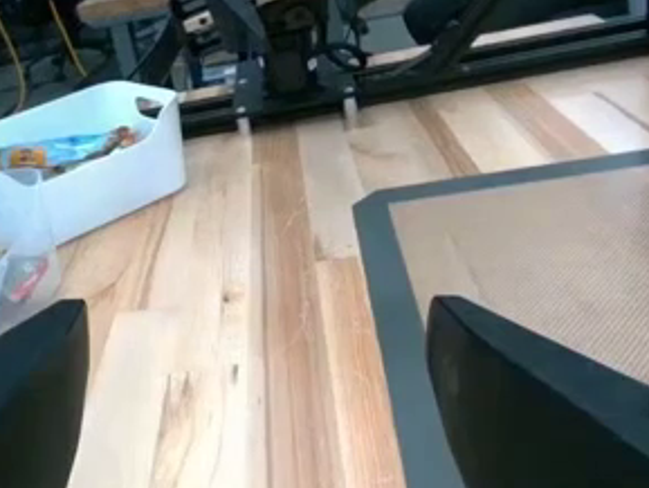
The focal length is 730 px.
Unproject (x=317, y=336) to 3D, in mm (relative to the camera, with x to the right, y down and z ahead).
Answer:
(-5, 50, 409)

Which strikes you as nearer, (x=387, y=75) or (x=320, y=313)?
(x=320, y=313)

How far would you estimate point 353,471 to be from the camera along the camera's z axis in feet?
1.052

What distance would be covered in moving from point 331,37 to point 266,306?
38.9cm

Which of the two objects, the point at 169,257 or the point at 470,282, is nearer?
the point at 470,282

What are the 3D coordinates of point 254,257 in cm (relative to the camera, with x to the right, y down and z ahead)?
(-4.9, 0.9, 49.7)

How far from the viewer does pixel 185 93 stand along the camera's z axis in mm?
773

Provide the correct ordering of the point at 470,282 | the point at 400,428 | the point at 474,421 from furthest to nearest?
the point at 470,282 → the point at 400,428 → the point at 474,421

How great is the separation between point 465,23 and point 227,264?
1.199ft

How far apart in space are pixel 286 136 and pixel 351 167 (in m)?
0.112

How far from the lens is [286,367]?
38.6 centimetres

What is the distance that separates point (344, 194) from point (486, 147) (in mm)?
124

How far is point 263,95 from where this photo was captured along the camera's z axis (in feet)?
2.378

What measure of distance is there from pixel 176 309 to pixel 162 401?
0.286 ft

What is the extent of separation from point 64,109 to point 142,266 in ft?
0.694

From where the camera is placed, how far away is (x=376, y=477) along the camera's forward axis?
316 mm

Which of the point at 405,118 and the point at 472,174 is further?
the point at 405,118

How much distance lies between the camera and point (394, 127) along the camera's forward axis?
67.6 cm

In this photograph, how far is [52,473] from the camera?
85mm

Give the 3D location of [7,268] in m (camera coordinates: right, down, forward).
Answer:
(-0.207, 0.017, 0.452)

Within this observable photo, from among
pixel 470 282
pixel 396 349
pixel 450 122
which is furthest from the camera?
pixel 450 122

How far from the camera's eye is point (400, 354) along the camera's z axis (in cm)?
38.6

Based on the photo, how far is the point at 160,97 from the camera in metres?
0.611
